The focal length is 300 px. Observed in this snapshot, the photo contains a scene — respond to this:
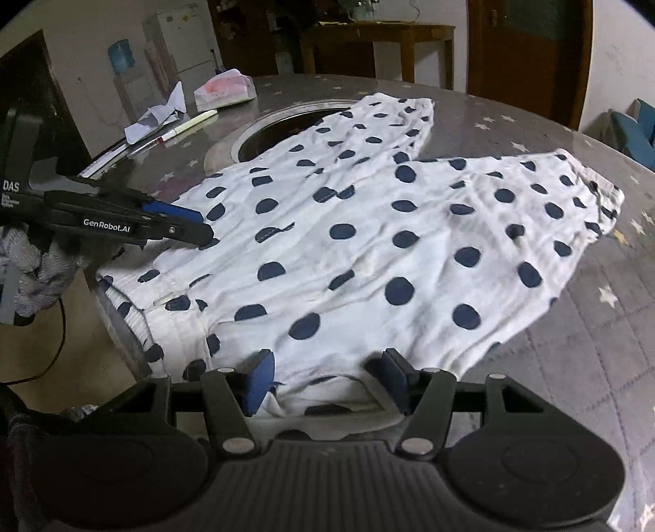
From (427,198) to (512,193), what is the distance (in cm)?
9.4

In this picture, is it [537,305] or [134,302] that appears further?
[134,302]

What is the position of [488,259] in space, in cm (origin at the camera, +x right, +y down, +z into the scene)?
(11.9, -1.8, 20.1)

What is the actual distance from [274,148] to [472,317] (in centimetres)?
33.2

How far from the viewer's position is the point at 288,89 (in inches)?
23.55

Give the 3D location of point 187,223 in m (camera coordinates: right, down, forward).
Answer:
(-0.106, -0.046, 0.212)

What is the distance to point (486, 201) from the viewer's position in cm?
24.4

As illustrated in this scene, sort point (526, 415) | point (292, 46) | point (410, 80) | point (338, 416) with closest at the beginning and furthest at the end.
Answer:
point (526, 415) → point (338, 416) → point (410, 80) → point (292, 46)

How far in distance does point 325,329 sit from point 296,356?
24 millimetres

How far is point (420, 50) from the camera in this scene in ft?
5.610

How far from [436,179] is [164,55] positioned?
3596mm

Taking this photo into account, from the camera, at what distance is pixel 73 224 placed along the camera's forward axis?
0.470ft

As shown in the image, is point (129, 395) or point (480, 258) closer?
point (129, 395)

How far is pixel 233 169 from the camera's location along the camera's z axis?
13.15 inches

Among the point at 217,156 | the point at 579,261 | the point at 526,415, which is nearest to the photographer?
the point at 526,415

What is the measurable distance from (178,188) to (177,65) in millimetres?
3264

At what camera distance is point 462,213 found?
0.764 ft

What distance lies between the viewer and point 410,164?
27.7cm

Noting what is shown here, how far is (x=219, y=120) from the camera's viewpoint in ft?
1.700

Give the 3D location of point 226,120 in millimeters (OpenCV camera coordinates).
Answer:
(-197, -320, 512)

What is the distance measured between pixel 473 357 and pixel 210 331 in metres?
0.162

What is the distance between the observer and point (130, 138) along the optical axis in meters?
0.518

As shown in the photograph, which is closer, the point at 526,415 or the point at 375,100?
the point at 526,415
